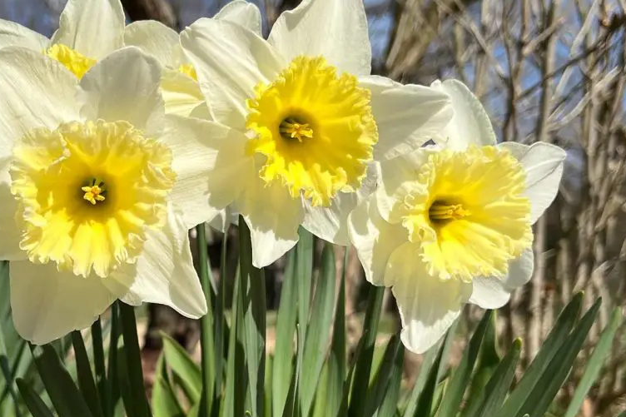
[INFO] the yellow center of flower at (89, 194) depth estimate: 25 cm
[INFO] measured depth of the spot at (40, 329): 25 cm
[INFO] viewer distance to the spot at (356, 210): 27 cm
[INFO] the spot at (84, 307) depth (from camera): 25 cm
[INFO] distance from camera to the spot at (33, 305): 25 cm
